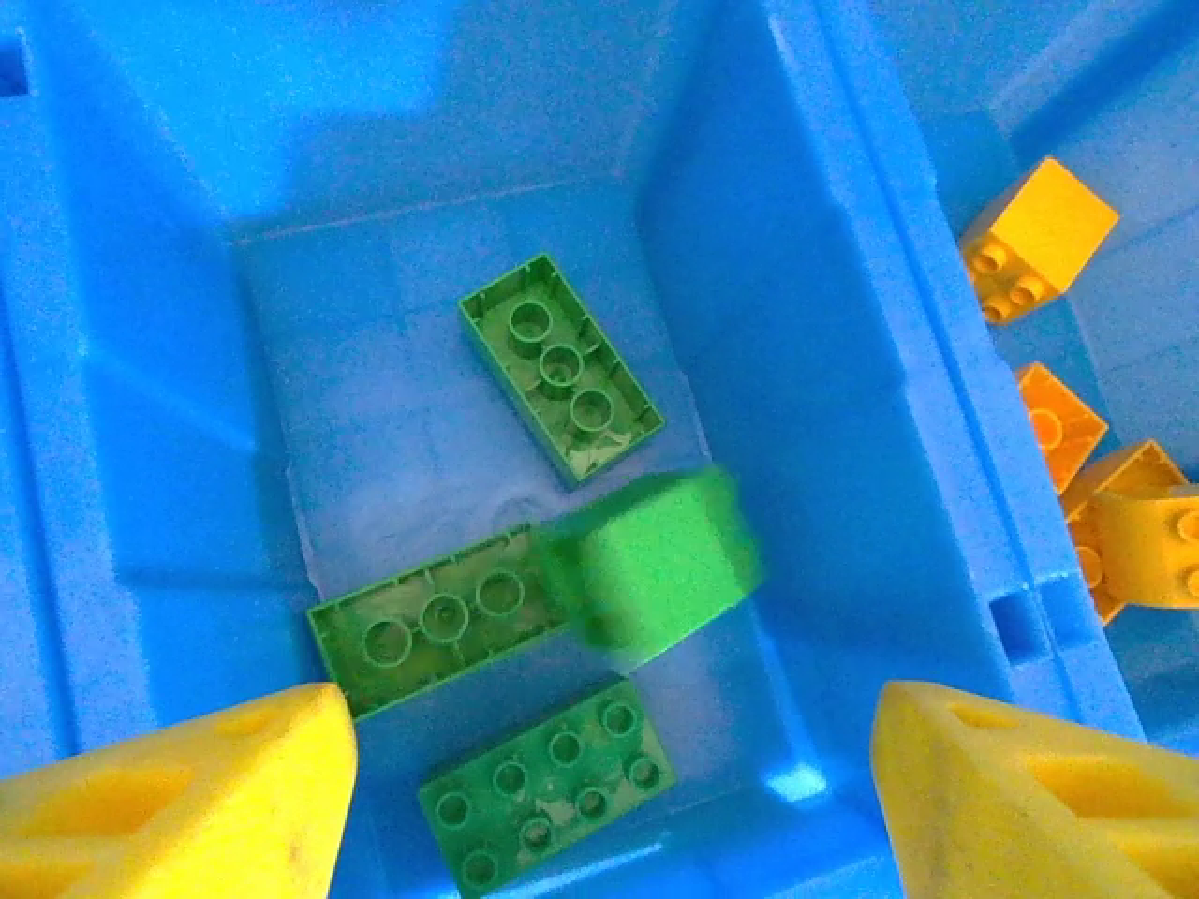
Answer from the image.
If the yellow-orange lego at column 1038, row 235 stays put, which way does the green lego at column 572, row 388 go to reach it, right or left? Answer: right
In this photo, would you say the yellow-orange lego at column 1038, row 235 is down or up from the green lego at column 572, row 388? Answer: up
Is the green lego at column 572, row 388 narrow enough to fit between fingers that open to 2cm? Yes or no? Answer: no
